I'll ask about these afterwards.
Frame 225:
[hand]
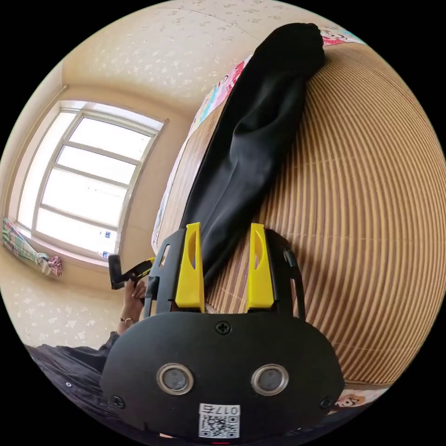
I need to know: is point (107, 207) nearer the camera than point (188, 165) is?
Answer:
No.
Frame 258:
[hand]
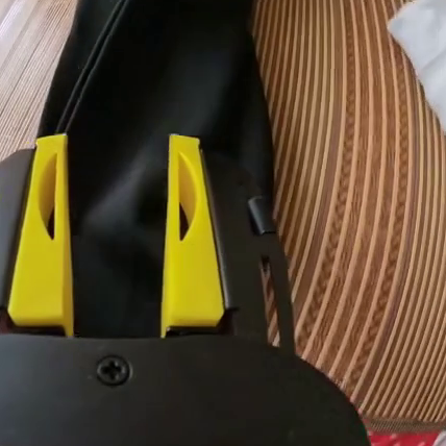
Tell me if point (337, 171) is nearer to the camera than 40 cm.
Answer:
Yes.
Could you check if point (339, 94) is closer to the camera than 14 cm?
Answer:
No.
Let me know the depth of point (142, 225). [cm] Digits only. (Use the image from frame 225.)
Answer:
117.2
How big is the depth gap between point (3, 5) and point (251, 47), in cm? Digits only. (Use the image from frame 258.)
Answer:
14.4
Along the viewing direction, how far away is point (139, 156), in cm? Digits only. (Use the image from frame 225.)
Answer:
120.9
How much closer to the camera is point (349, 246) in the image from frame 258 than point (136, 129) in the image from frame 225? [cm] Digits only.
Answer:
90.1
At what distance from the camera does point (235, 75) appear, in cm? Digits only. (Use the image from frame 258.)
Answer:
22.2
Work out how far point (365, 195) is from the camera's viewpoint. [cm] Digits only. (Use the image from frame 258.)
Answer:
22.0
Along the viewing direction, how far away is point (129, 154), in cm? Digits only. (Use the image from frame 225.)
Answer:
113.4
